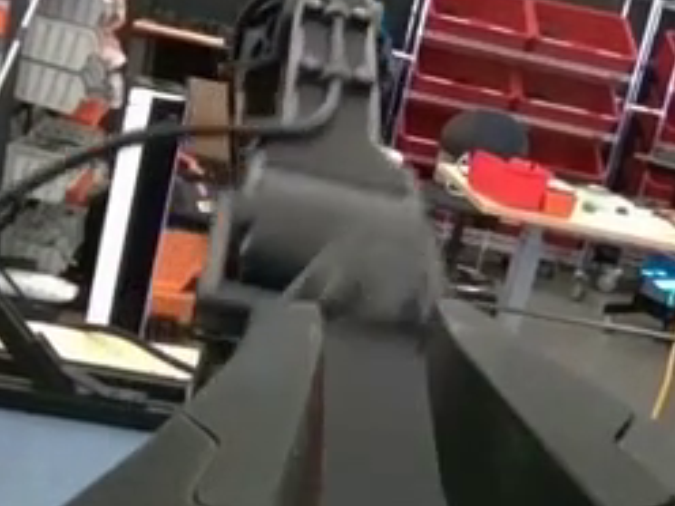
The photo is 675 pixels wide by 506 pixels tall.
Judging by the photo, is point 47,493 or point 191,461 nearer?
point 191,461

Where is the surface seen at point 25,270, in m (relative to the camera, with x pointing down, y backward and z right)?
(0.054, -2.730, -0.987)

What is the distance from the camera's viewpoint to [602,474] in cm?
6.6

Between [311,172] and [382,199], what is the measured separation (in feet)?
0.082

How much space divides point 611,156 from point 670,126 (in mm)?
302

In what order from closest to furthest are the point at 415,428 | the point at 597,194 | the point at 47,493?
the point at 415,428
the point at 47,493
the point at 597,194

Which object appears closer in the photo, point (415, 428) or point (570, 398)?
point (570, 398)

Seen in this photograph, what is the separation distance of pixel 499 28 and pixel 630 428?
386.7cm

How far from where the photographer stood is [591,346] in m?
3.559

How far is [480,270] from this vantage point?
367.1 centimetres

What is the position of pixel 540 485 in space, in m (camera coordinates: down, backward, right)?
(0.019, -0.074, 0.016)

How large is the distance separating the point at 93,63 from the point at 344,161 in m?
2.432

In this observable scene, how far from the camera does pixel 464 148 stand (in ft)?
11.281

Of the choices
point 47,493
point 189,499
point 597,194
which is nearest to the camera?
point 189,499

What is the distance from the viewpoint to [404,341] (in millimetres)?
210

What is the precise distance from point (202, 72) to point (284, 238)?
143.20 inches

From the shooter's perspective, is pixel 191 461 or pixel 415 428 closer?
pixel 191 461

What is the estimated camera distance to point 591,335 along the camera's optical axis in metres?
3.646

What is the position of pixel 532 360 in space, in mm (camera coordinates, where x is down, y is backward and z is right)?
(10, -88, 19)

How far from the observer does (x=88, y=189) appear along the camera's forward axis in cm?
280.3

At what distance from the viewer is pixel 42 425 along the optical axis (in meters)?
0.696

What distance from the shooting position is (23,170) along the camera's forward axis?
2589mm

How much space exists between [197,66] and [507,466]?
3.819 m
